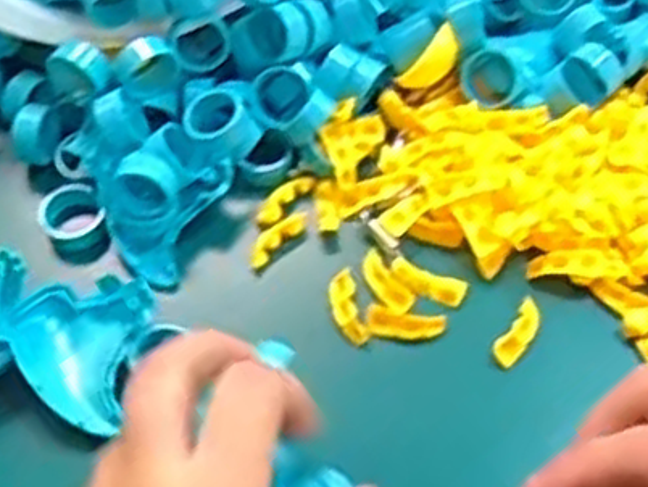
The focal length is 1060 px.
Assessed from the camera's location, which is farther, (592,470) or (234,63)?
(234,63)

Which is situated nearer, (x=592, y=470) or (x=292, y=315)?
(x=592, y=470)

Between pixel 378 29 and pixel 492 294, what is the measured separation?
129 mm

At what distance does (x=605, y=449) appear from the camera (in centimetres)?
33.0

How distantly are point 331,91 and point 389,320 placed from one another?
0.104 metres

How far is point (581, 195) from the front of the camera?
1.410 ft

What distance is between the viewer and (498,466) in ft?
1.310

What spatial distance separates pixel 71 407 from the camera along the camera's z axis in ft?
1.281

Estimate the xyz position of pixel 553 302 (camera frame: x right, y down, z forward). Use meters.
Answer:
(0.091, 0.023, 0.418)

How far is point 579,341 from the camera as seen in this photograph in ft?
1.347

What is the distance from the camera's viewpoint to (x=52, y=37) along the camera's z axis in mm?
446

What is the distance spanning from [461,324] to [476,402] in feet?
0.098

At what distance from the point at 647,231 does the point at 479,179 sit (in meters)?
0.070

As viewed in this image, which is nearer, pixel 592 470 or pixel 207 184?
pixel 592 470

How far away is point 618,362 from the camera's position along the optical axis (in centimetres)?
40.9

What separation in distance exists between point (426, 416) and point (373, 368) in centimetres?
2.7

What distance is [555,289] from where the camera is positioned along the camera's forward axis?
1.382 ft

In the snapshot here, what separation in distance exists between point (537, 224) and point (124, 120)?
0.171 m

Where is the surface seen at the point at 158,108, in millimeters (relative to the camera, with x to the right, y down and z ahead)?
(-70, -57, 452)

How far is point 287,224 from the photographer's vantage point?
439mm

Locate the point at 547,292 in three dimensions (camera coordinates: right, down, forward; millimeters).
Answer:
(89, 19, 420)
